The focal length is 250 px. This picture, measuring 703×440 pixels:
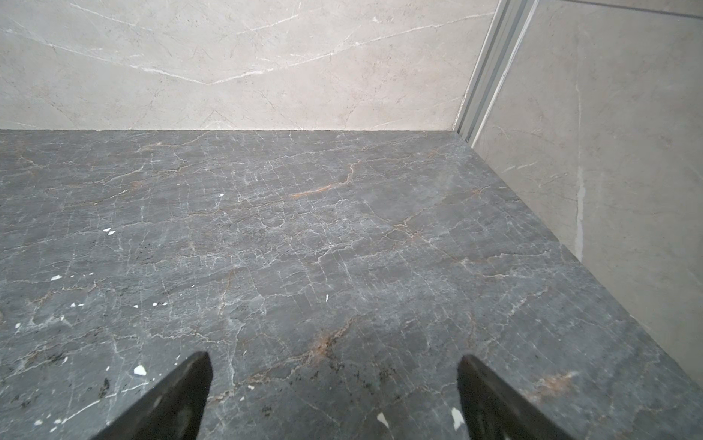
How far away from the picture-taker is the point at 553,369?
193 millimetres

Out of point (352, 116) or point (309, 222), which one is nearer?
point (309, 222)

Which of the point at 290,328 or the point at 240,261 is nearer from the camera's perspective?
the point at 290,328

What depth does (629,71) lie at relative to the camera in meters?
0.268

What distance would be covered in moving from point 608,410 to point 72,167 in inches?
22.32

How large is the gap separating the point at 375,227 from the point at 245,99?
299mm

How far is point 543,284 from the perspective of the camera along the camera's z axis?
0.809 feet

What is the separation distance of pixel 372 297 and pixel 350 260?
40mm

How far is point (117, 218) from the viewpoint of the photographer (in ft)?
0.814

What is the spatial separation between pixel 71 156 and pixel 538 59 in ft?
2.094

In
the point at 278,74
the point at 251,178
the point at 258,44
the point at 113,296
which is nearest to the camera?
the point at 113,296

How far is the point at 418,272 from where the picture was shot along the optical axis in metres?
0.242

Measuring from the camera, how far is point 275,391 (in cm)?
16.2

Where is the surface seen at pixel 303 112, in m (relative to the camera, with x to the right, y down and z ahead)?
(-0.084, -0.170, 0.426)

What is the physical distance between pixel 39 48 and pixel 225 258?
1.340 feet

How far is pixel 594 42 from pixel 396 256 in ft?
1.028

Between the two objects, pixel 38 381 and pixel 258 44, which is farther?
pixel 258 44

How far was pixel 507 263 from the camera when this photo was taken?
261 millimetres

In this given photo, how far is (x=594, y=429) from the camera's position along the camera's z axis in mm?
171

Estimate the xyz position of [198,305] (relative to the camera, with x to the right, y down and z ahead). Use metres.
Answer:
(-0.124, 0.064, 0.196)

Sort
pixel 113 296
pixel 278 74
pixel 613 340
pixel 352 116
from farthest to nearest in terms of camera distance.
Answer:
pixel 352 116 > pixel 278 74 > pixel 613 340 > pixel 113 296

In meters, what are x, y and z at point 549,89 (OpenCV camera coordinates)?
(0.256, -0.158, 0.345)

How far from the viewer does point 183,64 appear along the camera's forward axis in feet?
1.175
